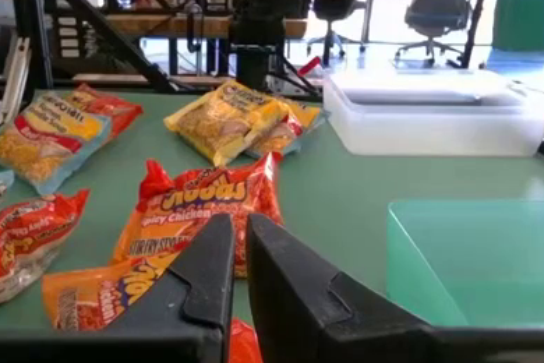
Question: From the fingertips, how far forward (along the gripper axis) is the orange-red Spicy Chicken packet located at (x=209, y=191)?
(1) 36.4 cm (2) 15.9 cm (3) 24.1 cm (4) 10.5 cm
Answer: (3)

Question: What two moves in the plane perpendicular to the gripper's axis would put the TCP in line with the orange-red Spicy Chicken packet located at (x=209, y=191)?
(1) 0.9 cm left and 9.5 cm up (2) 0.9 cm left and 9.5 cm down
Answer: (2)

